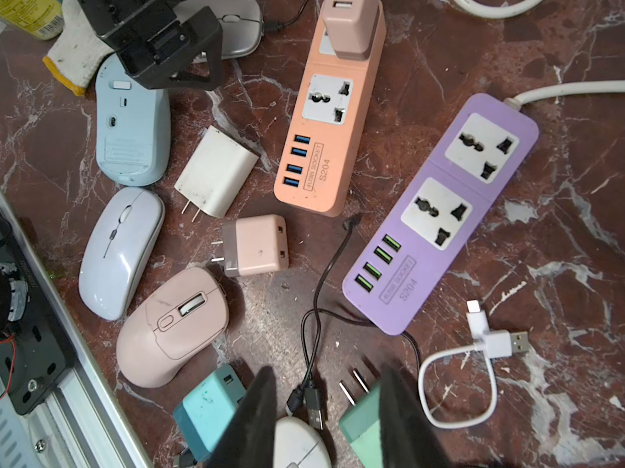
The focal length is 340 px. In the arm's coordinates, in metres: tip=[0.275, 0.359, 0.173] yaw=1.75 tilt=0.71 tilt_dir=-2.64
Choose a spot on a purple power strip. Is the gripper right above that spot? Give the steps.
Purple power strip: pixel (444, 204)
Spot straight below the gripper: (380, 314)
Offset right in the image ≈ 0.044 m
Offset up in the image ≈ 0.066 m
Image right, in the arm's axes = (cos(yaw), sin(yaw)) = (cos(1.75), sin(1.75)) = (-0.178, 0.984)
Image up, in the arm's axes = (-sin(yaw), cos(yaw)) = (-0.984, -0.178)
Move = offset right · image right + offset up · image up = 0.044 · (-0.178, 0.984) + 0.066 · (-0.984, -0.178) = (-0.073, 0.032) m
Goal = tip + move = (0.275, 0.359) + (-0.073, 0.032) = (0.202, 0.391) m
Distance to move = √((-0.073)² + 0.032²) = 0.080 m
Lined up (within 0.02 m)? 0.080 ≥ 0.02, so no
